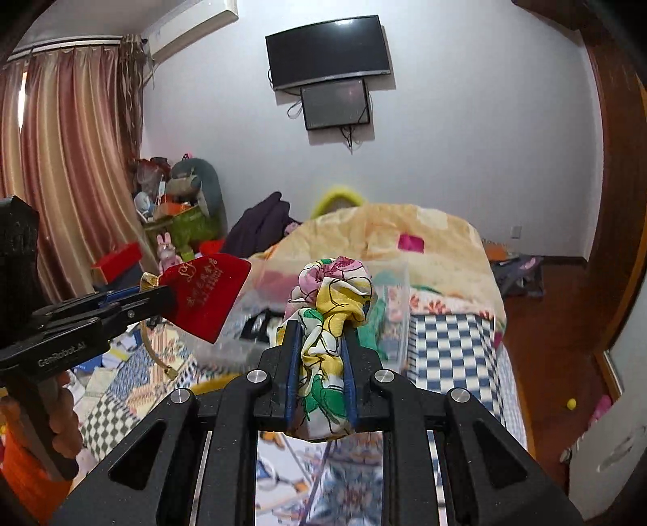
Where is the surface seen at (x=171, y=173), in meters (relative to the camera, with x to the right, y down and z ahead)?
(-1.183, -0.772, 1.691)

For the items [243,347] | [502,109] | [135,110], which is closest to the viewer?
[243,347]

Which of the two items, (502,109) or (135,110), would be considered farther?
(135,110)

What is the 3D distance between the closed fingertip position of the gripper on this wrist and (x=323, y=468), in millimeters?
146

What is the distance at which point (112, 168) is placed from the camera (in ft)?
4.279

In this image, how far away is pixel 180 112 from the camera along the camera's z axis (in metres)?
1.515

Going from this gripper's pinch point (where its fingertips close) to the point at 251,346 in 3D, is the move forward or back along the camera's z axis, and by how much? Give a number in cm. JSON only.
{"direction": "forward", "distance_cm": 9.5}

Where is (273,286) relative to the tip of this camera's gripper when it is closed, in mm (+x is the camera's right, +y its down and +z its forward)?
(-67, -9, 259)

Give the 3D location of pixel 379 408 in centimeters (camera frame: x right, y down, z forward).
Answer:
(1.9, 4.2, 6.5)

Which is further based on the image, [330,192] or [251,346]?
[330,192]

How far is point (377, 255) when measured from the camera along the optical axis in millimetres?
712

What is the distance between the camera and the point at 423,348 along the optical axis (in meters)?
0.270

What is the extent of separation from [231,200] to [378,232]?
1.390 meters

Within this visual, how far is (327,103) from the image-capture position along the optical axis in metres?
1.243

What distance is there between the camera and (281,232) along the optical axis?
0.999m

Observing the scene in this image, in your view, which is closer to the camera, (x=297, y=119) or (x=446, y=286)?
(x=446, y=286)

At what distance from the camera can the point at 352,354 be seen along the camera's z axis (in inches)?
3.52

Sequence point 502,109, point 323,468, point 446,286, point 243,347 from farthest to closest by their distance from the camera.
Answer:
point 502,109
point 446,286
point 243,347
point 323,468

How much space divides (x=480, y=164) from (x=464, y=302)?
4.553 ft

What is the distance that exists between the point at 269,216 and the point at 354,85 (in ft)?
3.103

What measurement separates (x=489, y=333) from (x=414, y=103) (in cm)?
144.0

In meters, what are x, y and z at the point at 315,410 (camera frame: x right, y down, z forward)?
(0.000, 0.054, 0.084)

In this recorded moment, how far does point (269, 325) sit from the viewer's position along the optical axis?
11.28 inches

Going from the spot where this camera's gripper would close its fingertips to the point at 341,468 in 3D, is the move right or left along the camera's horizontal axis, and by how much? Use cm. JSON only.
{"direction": "right", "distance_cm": 2.1}

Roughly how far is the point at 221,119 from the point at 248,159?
1.293 ft

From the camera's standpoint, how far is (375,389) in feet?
0.234

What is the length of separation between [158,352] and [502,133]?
189.1 cm
